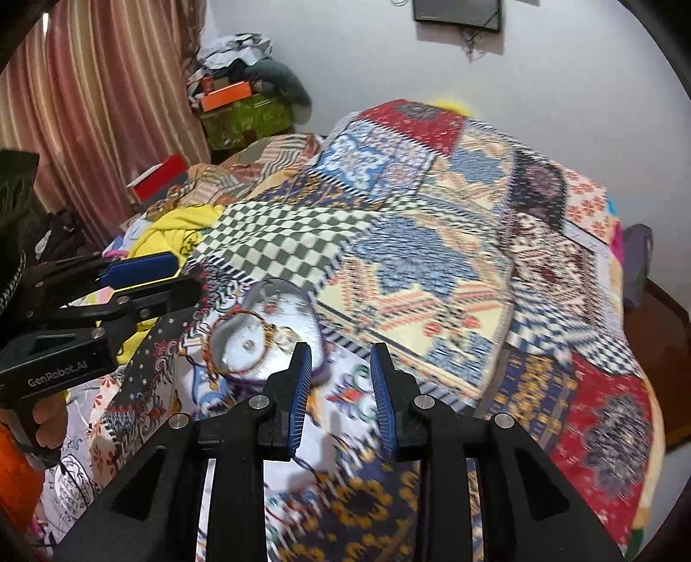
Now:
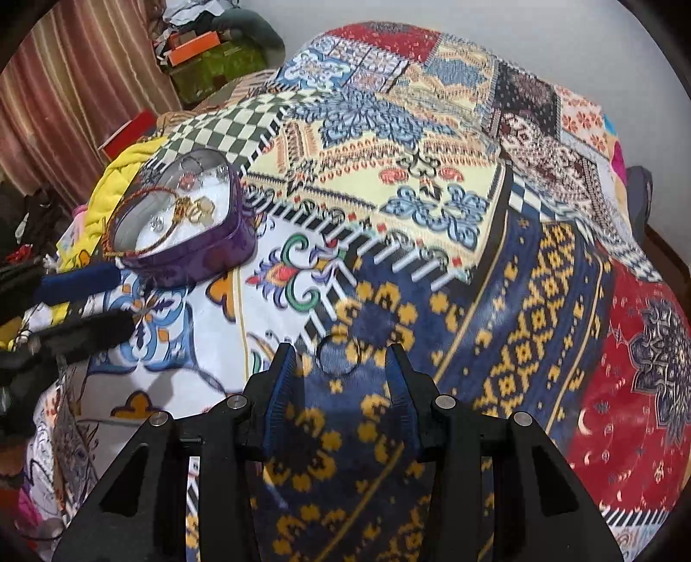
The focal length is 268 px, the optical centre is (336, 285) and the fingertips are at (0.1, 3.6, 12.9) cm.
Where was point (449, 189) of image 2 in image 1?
[469, 336]
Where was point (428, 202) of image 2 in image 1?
[454, 352]
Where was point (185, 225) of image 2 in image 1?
[275, 350]
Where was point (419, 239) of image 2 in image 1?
[446, 382]
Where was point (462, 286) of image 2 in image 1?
[471, 409]
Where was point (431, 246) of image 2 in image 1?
[454, 386]
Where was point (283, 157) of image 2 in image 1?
[348, 296]
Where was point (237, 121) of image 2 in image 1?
[303, 243]
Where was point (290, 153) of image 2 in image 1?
[355, 294]
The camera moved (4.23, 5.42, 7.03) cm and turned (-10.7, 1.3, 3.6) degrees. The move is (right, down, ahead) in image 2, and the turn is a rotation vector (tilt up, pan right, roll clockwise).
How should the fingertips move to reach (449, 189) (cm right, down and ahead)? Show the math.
Same point in image 1: (469, 336)
Lens distortion: too large to triangulate
Estimated depth ≈ 13.9 cm
Right of the camera ≈ 6.6 cm
Down from the camera ≈ -5.6 cm
From the fingertips = (right, down, depth) - fingertips = (6.6, -5.6, 13.9) - (0.1, 3.6, 12.9) = (6.5, -9.2, 1.0) cm
Between the fingers? no
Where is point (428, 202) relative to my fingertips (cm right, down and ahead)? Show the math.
Same point in image 1: (454, 352)
Lens distortion: too large to triangulate
Estimated depth ≈ 13.3 cm
Right of the camera ≈ 4.9 cm
Down from the camera ≈ -4.5 cm
From the fingertips = (right, down, depth) - fingertips = (4.9, -4.5, 13.3) - (0.1, 3.6, 12.9) = (4.8, -8.1, 0.4) cm
Between the fingers? no
